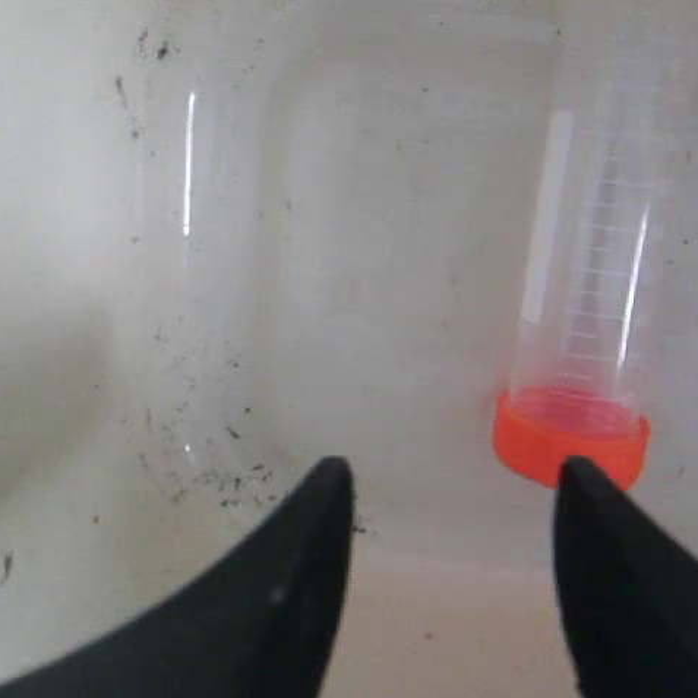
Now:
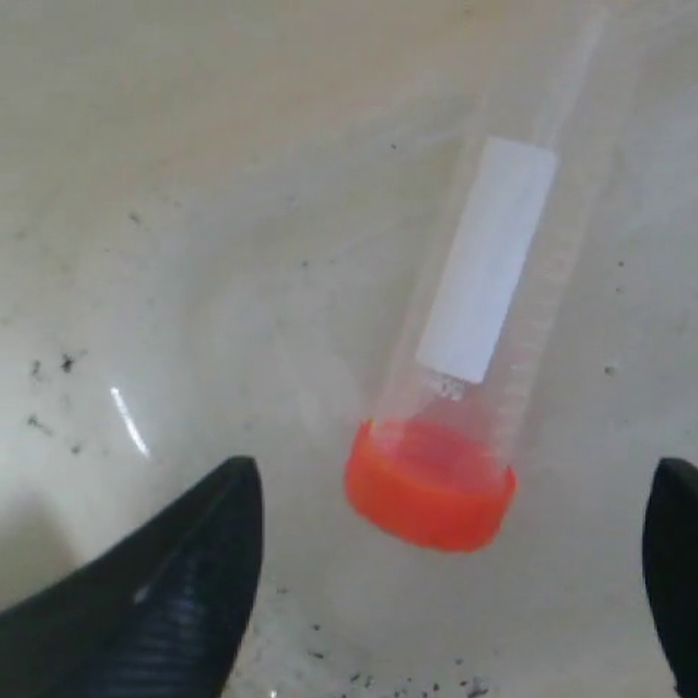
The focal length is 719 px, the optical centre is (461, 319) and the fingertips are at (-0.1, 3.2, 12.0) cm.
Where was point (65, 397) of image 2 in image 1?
[150, 82]
